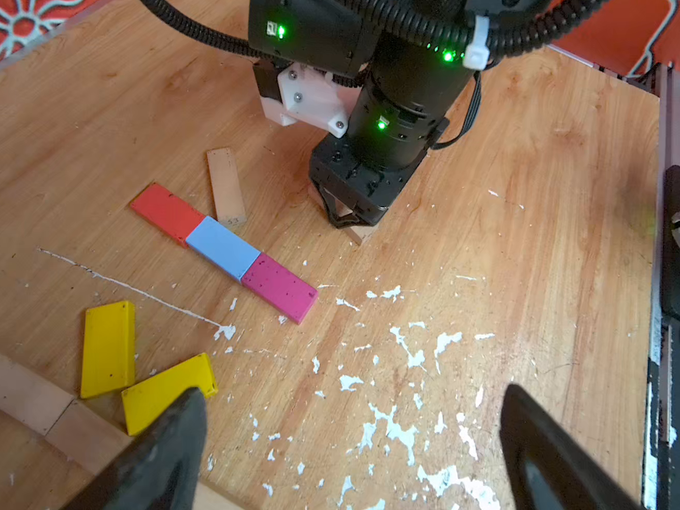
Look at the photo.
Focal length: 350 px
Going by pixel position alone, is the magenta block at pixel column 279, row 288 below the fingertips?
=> no
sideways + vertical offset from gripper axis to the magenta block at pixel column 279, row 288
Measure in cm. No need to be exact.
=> left by 6 cm, down by 10 cm
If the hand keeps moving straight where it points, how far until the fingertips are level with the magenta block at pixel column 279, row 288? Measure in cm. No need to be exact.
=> 17 cm
